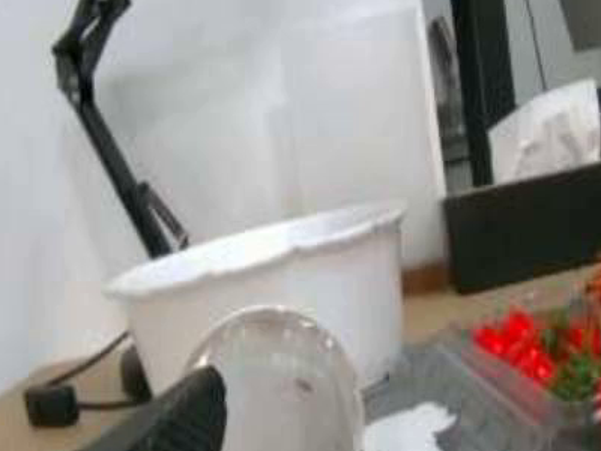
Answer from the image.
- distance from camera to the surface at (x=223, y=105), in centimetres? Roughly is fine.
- Approx. 86 cm
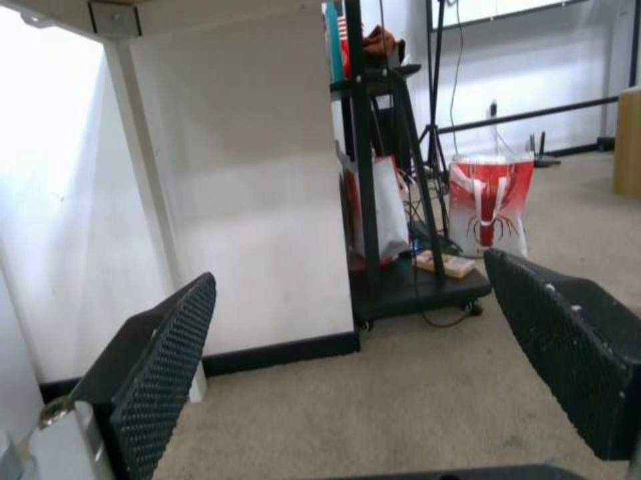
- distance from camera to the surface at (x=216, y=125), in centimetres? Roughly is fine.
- Approx. 79 cm
